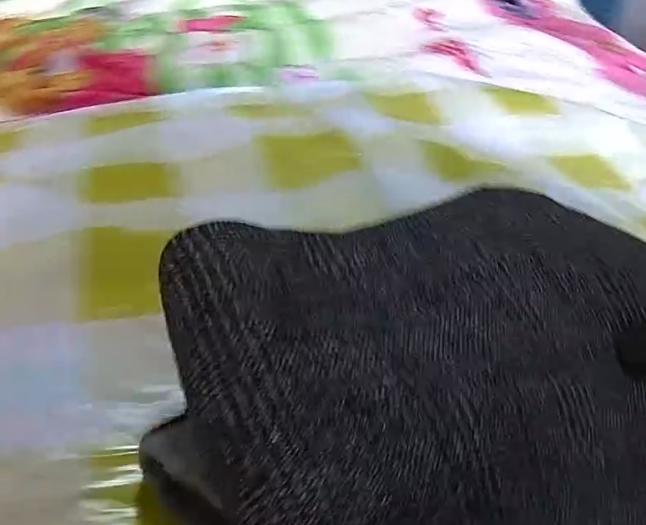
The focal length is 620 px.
The spot at pixel column 95, row 428 is less than 6 inches from camera, true? Return a boolean.
false
The spot at pixel column 103, row 448 or the spot at pixel column 179, row 167: which one is nearer the camera?
the spot at pixel column 103, row 448
How far is the spot at pixel column 202, row 154 from me, looking through this camera?
15.2 inches
From where the camera stands, is the spot at pixel column 563, row 152 or the spot at pixel column 182, row 486 closer?
the spot at pixel column 182, row 486
How far does the spot at pixel column 305, row 165 lie from the point of view of this shot?
14.9 inches
Can you measure the spot at pixel column 305, row 165 to the spot at pixel column 95, row 428?
8.9 inches
The spot at pixel column 182, row 486 from the spot at pixel column 103, row 448, distance?
1.8 inches
